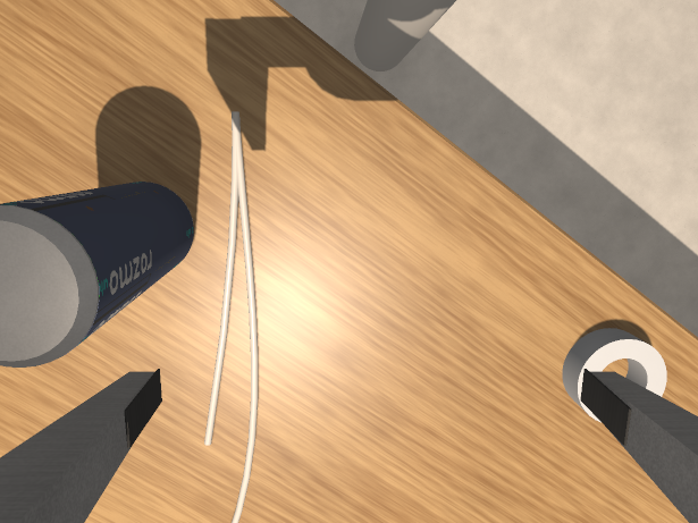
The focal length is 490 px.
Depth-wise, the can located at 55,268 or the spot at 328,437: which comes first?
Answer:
can located at 55,268
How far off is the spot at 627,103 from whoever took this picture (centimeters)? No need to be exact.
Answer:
89
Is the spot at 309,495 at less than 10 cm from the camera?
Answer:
nope
